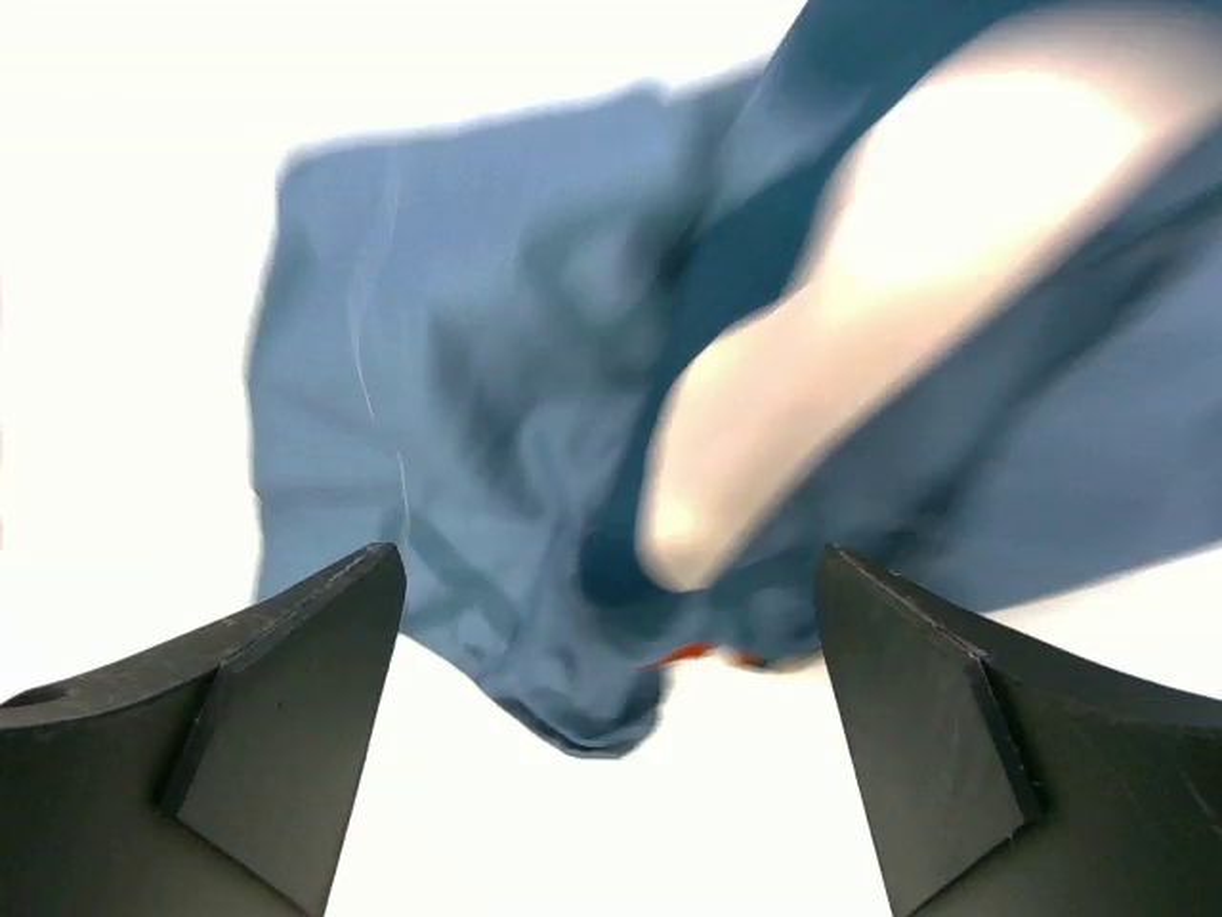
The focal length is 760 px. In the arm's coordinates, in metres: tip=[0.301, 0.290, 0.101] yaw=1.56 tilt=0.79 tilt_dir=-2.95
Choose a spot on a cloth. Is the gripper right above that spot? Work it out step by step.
Cloth: pixel (482, 291)
Spot straight below the gripper: (670, 493)
Gap right in the image ≈ -0.059 m
Gap up in the image ≈ 0.065 m
Image right, in the arm's axes = (cos(yaw), sin(yaw)) = (cos(1.56), sin(1.56)) = (0.011, 1.000)
Image up, in the arm's axes = (-sin(yaw), cos(yaw)) = (-1.000, 0.011)
Move = gap right × image right + gap up × image up = -0.059 × (0.011, 1.000) + 0.065 × (-1.000, 0.011) = (-0.066, -0.058) m
New position = tip + move = (0.301, 0.290) + (-0.066, -0.058) = (0.235, 0.232) m
Distance to move = √((-0.066)² + (-0.058)²) = 0.088 m
Lined up (within 0.02 m)? 0.088 ≥ 0.02, so no
